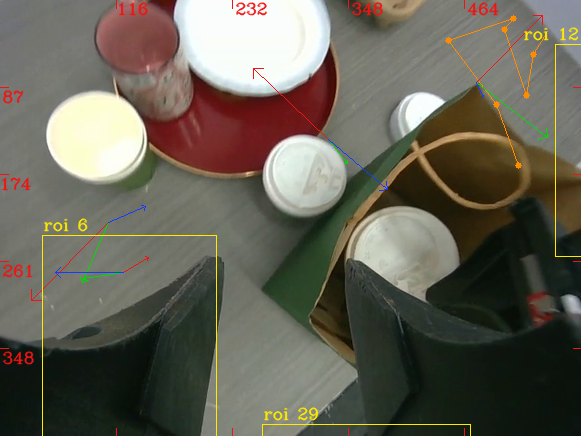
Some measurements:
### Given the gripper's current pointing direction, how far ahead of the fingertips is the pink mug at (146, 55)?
11.3 in

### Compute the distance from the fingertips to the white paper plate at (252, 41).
17.3 in

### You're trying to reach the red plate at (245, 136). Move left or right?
Left

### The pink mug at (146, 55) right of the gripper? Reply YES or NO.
NO

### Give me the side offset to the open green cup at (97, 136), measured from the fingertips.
7.3 in to the left

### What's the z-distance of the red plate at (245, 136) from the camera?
19.5 in

